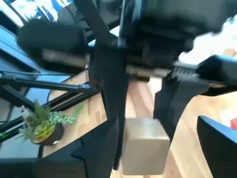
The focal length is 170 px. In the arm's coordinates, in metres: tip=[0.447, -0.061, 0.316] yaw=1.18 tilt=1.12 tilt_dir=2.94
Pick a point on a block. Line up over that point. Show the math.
Block: pixel (143, 146)
Going straight down, the gripper lands at: (168, 137)
Offset right in the image ~ -0.018 m
Offset up in the image ~ -0.005 m
Image right, in the arm's axes = (cos(yaw), sin(yaw)) = (cos(1.18), sin(1.18)) = (0.381, 0.925)
Image up, in the arm's axes = (-sin(yaw), cos(yaw)) = (-0.925, 0.381)
Move = offset right * image right + offset up * image up = -0.018 * (0.381, 0.925) + (-0.005) * (-0.925, 0.381) = (-0.002, -0.019) m
New position = tip + move = (0.447, -0.061) + (-0.002, -0.019) = (0.445, -0.080) m
Length of the move = sqrt((-0.002)**2 + (-0.019)**2) = 0.019 m
Lined up to begin with (within 0.02 m)? 0.019 < 0.02, so yes
